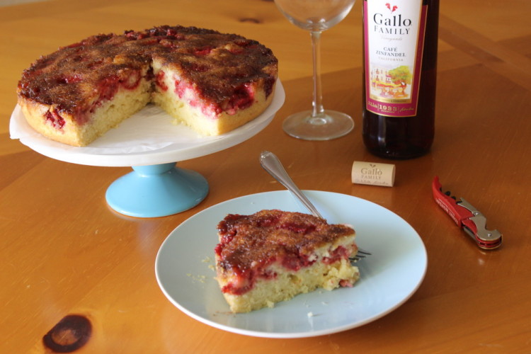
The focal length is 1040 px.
The true width of the wine cork @ x=373, y=173 is 22 mm.
From one end to the other, the raspberry upside down cake @ x=144, y=78 is roughly 258 mm.
The metal fork @ x=294, y=189 is at a depth of 962 mm.
